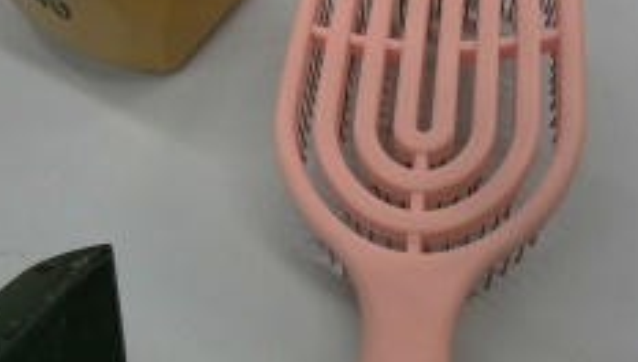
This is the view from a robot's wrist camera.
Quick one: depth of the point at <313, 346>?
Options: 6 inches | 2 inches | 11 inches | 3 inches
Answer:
6 inches
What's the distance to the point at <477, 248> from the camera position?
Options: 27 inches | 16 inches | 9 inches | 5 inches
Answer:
5 inches
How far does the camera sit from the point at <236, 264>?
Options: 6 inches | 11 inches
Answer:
6 inches
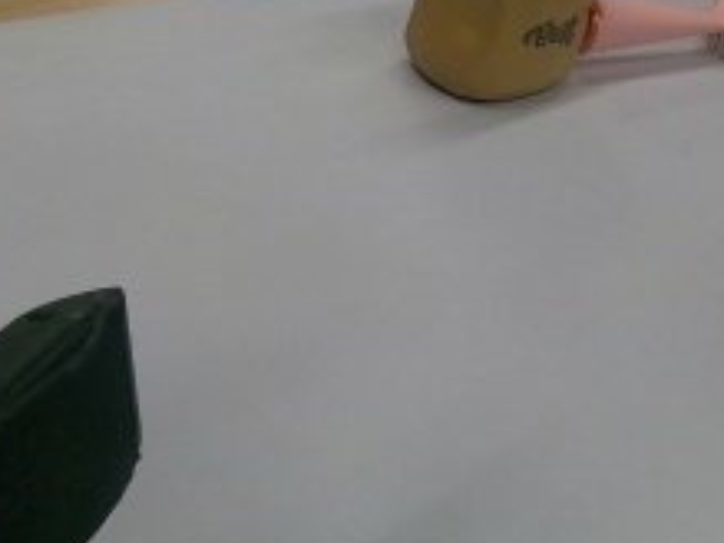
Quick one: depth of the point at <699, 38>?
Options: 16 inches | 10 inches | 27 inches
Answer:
16 inches
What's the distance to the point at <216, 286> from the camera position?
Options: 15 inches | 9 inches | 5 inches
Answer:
9 inches
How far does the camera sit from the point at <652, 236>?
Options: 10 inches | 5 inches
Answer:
10 inches
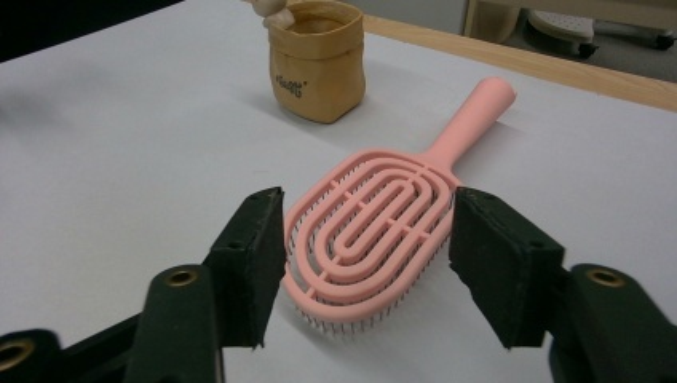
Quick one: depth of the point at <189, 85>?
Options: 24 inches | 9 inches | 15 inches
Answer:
15 inches
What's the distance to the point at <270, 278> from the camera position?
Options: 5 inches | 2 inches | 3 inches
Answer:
3 inches
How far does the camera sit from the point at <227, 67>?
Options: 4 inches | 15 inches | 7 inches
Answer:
15 inches
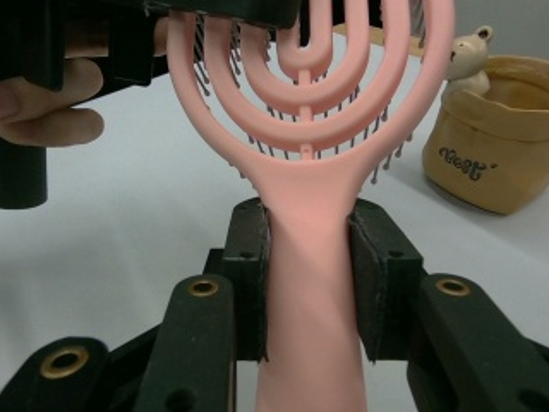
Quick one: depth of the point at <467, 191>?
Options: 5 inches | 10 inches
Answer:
10 inches
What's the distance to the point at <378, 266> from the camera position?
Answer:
3 inches.
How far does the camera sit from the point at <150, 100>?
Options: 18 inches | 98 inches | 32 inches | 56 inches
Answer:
18 inches
